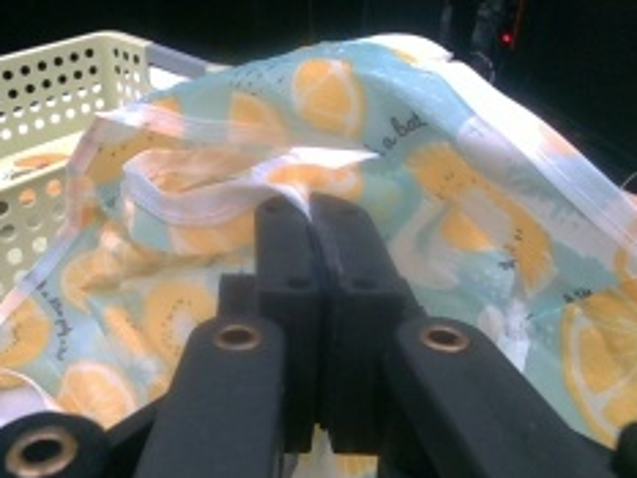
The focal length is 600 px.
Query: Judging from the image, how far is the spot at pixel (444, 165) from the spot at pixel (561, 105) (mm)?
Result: 1888 millimetres
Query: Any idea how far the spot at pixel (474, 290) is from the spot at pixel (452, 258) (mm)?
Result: 8 millimetres
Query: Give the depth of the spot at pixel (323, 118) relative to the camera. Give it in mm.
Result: 140 millimetres
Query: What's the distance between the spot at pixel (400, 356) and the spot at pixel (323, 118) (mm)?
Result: 81 millimetres
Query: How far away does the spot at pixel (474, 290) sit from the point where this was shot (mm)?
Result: 133 millimetres
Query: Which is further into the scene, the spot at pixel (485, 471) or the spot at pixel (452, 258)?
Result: The spot at pixel (452, 258)
